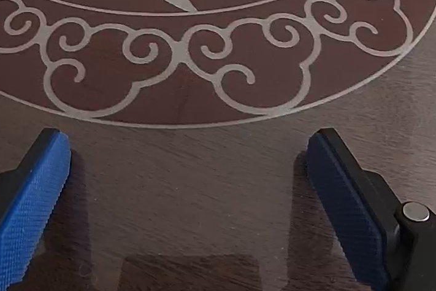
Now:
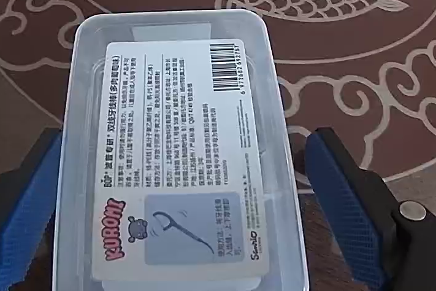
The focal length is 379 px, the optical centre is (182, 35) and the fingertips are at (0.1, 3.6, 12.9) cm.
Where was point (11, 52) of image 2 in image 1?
out of view
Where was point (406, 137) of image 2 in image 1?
[341, 60]
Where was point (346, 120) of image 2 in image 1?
[279, 52]
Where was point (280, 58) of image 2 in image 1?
[208, 9]
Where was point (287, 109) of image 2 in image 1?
[221, 51]
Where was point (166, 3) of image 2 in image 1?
out of view
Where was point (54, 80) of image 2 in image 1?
[6, 65]
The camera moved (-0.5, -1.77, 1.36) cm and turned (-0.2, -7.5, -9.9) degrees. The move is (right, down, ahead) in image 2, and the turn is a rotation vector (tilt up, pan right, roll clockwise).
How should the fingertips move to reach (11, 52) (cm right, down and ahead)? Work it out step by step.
Same point in image 1: out of view, so can't triangulate
Depth ≈ 15.5 cm
Right of the camera ≈ -7.5 cm
Down from the camera ≈ 0.7 cm
From the fingertips = (right, down, depth) - fingertips = (-7.5, 0.7, 15.5) - (0.1, 3.6, 12.9) = (-7.6, -2.9, 2.6) cm
If I closed now, would that point be between the fingertips? no
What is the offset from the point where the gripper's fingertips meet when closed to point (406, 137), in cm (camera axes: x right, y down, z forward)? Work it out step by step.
Same point in image 1: (341, 60)
Lens distortion: too large to triangulate
Depth ≈ 12.7 cm
Right of the camera ≈ 8.9 cm
Down from the camera ≈ 4.0 cm
From the fingertips = (right, down, depth) - fingertips = (8.9, 4.0, 12.7) - (0.1, 3.6, 12.9) = (8.8, 0.4, -0.2) cm
If I closed now, would that point be between the fingertips? no
